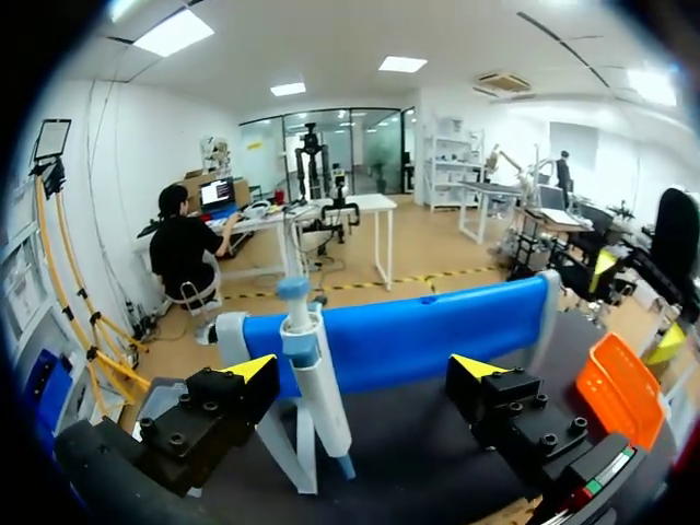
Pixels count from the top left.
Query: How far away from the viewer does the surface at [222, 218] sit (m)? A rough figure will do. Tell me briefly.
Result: Around 1.5 meters.
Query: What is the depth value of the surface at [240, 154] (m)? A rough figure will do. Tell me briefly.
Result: Its depth is about 4.4 meters.
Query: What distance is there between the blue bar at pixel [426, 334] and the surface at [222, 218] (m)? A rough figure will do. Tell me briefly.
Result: About 1.8 meters, straight-line.
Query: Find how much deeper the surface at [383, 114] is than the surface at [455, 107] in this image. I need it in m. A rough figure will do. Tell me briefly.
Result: 1.2 meters, approximately.
